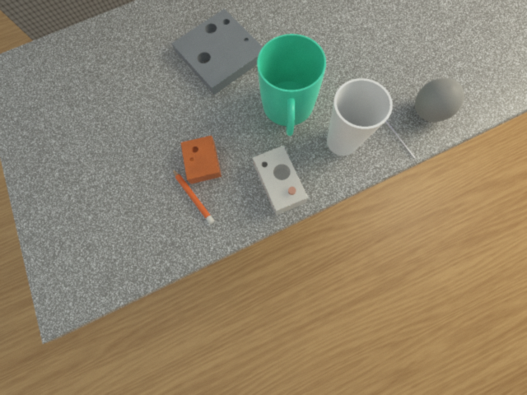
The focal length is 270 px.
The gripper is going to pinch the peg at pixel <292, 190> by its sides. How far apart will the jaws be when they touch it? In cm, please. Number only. 1.1
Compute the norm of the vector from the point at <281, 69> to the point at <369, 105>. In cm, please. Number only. 16.4
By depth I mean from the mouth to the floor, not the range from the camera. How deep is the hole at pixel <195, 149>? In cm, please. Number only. 0.8
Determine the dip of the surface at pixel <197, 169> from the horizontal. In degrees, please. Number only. 0
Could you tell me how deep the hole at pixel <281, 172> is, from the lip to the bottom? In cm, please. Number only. 1.8
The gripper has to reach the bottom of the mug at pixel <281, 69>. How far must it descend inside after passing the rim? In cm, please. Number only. 9.6
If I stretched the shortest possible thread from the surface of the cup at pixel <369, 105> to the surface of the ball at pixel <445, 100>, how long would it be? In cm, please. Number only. 9.4
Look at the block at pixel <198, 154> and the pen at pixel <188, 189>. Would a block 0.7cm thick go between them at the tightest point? no
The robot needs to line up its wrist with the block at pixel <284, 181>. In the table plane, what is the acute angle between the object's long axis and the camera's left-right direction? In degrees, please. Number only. 68
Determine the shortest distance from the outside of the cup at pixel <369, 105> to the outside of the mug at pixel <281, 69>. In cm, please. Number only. 3.2
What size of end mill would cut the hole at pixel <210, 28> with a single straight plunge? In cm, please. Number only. 2.3
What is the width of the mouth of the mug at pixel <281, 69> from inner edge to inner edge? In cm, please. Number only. 9.3
